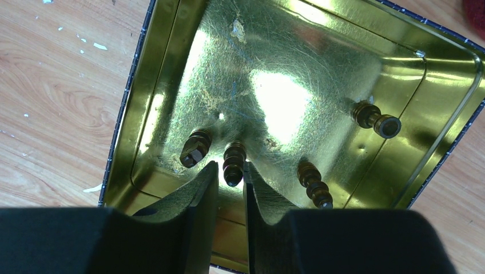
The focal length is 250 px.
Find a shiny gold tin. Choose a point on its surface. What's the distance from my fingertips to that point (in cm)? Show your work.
Where the fingertips would meet: pixel (230, 167), depth ≈ 14.9 cm
Shiny gold tin: pixel (255, 71), depth ≈ 16.6 cm
Forward = object depth − fingertip depth = 16.6 − 14.9 = 1.7 cm
Right of the fingertips ≈ 1.6 cm
Down from the fingertips ≈ -6.3 cm
Total distance = √(forward² + right² + down²) = √(1.7² + 1.6² + (-6.3)²) = 6.7 cm
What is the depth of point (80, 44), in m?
0.16
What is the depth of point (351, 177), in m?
0.19
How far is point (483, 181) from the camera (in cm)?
19.8
